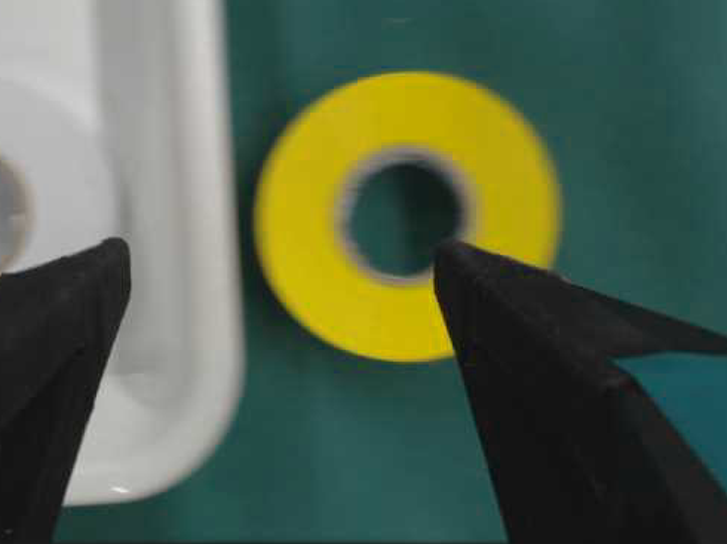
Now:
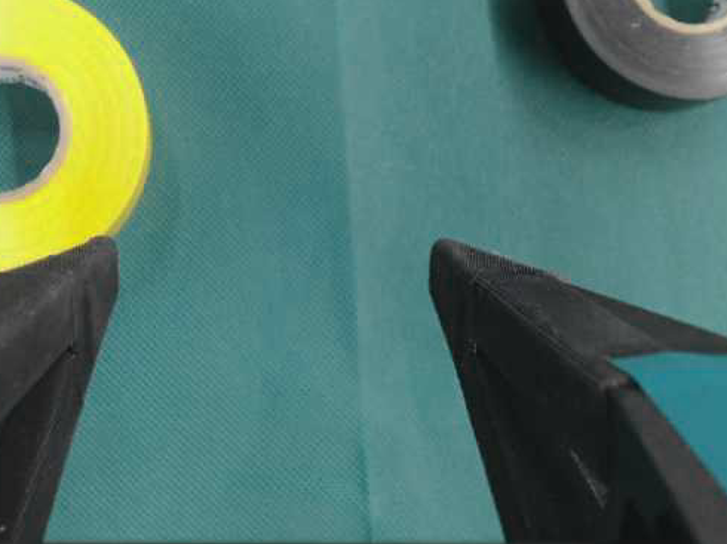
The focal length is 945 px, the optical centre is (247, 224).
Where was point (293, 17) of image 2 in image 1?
[680, 93]
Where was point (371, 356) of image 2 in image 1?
out of view
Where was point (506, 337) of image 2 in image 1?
on the gripper
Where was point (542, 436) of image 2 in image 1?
on the gripper
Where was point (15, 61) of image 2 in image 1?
[419, 150]
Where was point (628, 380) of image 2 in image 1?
on the gripper
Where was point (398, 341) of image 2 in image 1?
out of view
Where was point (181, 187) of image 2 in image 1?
[570, 265]
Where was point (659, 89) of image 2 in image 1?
out of view
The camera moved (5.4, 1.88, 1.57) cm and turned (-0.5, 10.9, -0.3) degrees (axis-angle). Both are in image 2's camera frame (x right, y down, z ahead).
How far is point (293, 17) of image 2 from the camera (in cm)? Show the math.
Same point in image 1: (680, 93)
Lens distortion: small
Corrected for the turn = (680, 93) rotated by (0.5, -10.9, 0.3) degrees = (479, 95)
Parallax in x = 479 - 293 = 186 px
Pixels from centre = 479 - 247 = 232 px
Depth = (focal length * move right - pixels from centre * move ahead) / parallax = (945 * 5.4 - 232 * 1.57) / 186 = (5103 - 364.24) / 186 = 4738.76 / 186 = 25.5 cm
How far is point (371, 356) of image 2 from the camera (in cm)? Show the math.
Same point in image 1: out of view, so can't triangulate
Depth by eye ≈ 24.6 cm
